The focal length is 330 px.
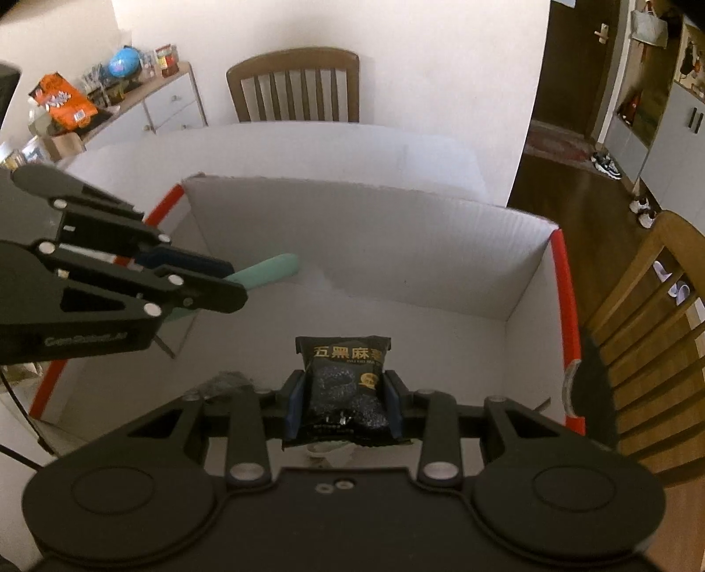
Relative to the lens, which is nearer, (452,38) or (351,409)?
(351,409)

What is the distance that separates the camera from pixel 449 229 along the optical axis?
8.27 inches

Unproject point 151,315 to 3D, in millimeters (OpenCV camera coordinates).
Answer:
(-75, 5, 105)

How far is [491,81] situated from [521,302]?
3.014 feet

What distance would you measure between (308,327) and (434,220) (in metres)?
0.125

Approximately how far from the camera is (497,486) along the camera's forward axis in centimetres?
5.0

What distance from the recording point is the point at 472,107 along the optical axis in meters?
0.872

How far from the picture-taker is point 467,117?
90.7cm

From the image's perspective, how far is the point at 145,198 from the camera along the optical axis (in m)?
0.378

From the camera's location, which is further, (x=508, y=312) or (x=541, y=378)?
(x=508, y=312)

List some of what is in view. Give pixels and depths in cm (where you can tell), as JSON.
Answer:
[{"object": "box", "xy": [564, 282], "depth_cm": 16.0}, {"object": "strip", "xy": [269, 271]}]

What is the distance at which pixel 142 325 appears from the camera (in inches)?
4.04

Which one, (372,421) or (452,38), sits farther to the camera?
(452,38)

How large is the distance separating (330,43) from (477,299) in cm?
99.3

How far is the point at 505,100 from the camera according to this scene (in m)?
0.821

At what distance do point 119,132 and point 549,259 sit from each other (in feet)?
3.527

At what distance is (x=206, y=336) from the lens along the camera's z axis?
0.813 feet

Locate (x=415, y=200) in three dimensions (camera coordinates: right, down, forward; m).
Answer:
(0.039, -0.065, 0.200)
